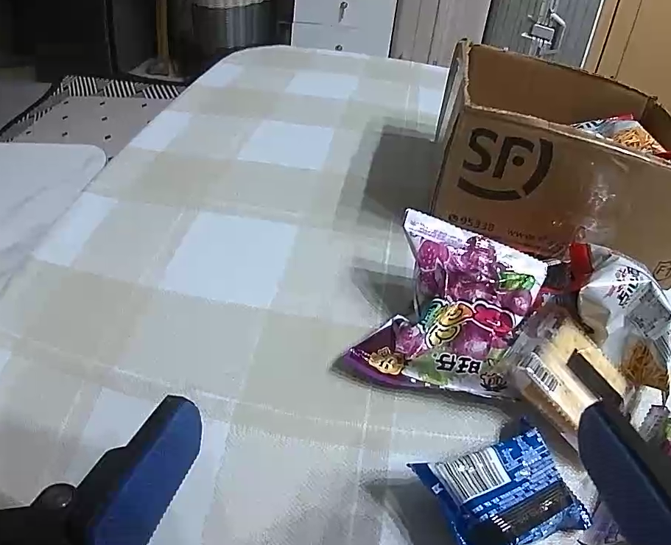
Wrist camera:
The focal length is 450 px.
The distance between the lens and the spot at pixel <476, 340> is 21 cm.
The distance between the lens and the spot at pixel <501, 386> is 21 cm.
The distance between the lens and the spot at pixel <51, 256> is 27 cm.
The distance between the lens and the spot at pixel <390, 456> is 20 cm.
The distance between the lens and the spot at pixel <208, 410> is 21 cm.
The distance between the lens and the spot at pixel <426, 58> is 138 cm.
